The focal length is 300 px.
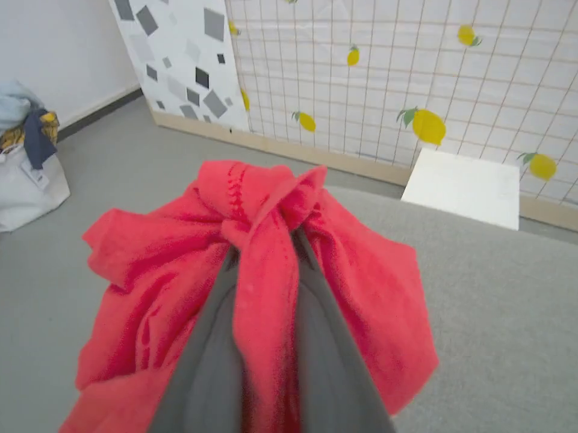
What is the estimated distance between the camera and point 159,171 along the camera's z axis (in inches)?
43.12

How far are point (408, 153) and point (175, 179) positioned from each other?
0.78m

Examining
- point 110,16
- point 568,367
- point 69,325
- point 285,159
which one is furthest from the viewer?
point 110,16

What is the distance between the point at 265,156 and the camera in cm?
110.8

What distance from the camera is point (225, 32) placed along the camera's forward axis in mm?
843

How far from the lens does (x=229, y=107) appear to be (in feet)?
3.43

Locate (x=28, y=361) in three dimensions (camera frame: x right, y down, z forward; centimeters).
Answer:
(-60.8, 34.3, 62.2)

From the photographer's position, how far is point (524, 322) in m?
0.25

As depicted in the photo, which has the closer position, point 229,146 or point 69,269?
point 69,269

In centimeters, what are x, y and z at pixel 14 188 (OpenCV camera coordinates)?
(-88.3, -8.9, 84.4)

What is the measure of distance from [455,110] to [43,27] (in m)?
1.61

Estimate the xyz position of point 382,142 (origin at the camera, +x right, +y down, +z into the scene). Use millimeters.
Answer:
(265, -216, 869)

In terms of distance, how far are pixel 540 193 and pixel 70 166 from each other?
1.63 metres

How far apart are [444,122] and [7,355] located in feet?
3.97

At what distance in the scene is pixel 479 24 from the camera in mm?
594

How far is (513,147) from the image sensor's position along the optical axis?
72.4 centimetres

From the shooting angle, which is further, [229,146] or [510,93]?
[229,146]

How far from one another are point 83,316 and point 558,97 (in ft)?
3.86

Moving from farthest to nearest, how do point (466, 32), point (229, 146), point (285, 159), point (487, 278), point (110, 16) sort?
point (110, 16) > point (229, 146) > point (285, 159) > point (466, 32) > point (487, 278)

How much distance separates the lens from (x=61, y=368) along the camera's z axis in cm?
61.1

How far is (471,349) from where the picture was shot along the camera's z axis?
0.24m

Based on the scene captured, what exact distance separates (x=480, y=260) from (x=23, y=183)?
119.4cm
